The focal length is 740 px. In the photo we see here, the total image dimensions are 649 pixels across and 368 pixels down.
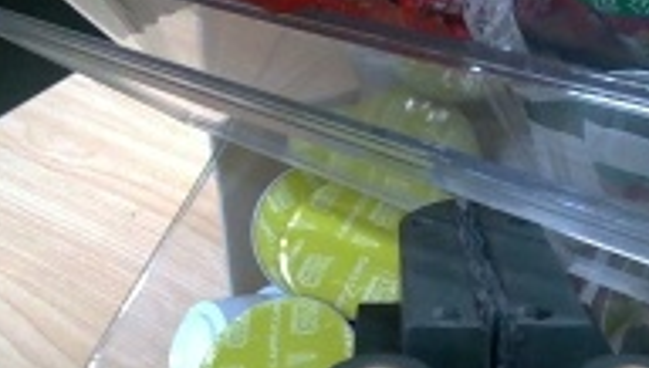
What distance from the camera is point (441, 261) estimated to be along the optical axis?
0.304 ft

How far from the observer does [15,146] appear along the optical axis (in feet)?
1.667

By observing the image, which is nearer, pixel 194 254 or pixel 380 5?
pixel 380 5

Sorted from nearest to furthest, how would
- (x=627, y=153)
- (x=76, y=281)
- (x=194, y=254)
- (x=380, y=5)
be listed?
(x=627, y=153) → (x=380, y=5) → (x=194, y=254) → (x=76, y=281)

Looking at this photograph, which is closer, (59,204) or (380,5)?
(380,5)

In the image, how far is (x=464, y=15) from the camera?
0.318 ft

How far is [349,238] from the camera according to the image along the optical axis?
0.214 meters

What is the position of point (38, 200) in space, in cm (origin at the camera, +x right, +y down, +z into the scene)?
(-16.6, 1.1, 45.1)

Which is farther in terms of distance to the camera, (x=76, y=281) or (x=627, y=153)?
(x=76, y=281)

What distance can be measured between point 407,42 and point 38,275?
1.127 feet

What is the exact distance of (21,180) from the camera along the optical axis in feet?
1.548

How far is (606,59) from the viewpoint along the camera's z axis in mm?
118

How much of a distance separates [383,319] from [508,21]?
1.68 inches

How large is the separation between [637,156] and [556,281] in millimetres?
18

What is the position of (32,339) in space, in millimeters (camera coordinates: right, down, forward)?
(-137, 74, 361)

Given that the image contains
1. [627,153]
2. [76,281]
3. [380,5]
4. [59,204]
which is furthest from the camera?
[59,204]

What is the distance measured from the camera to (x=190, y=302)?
24.3 cm

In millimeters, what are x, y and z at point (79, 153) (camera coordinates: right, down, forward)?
(-153, -19, 485)

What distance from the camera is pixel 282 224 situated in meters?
0.248

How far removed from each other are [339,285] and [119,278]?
208mm

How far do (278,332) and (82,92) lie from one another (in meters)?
0.398

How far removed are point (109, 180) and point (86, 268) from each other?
2.95 inches

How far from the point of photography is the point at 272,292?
0.816 feet
